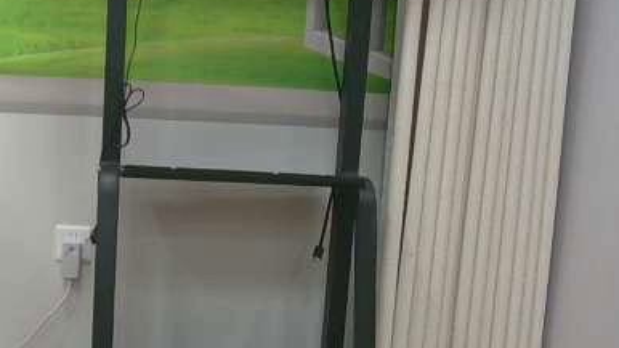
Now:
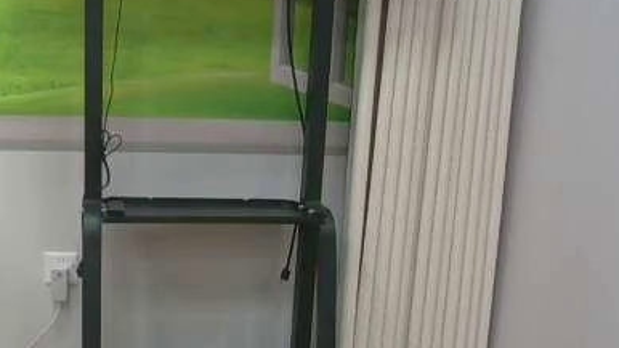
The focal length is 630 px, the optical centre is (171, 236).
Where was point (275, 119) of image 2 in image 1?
[308, 88]
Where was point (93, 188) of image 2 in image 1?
[112, 147]
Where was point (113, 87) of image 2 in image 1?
[136, 44]
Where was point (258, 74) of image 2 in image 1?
[292, 40]
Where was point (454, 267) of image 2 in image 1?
[505, 249]
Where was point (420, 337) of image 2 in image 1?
[467, 328]
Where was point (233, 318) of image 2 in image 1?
[258, 305]
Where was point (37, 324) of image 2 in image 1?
[45, 305]
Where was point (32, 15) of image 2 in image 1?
out of view
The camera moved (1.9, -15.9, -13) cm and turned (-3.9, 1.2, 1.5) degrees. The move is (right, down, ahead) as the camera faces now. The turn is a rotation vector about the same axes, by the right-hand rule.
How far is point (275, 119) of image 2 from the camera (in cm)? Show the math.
Match in image 1: (308, 88)
Lens distortion: small
Without the rotation = (308, 88) rotated by (3.9, -1.2, -1.5) degrees = (292, 39)
Shift in y = 39 − 119 = -80 px
Pixels from centre = 39 − 236 = -197 px
Depth = (focal length × move down − pixels from centre × move ahead) / shift = (630 × (-15.9) − (-197) × (-13)) / (-80) = (-10017 − 2561) / (-80) = -12578 / (-80) = 157.2 cm
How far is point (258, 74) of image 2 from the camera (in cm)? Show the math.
Match in image 1: (292, 40)
Lens distortion: small
Without the rotation = (292, 40) rotated by (3.9, -1.2, -1.5) degrees = (275, -10)
Shift in y = -10 − 74 = -84 px
Pixels from centre = -10 − 236 = -246 px
Depth = (focal length × move down − pixels from centre × move ahead) / shift = (630 × (-15.9) − (-246) × (-13)) / (-84) = (-10017 − 3198) / (-84) = -13215 / (-84) = 157.3 cm
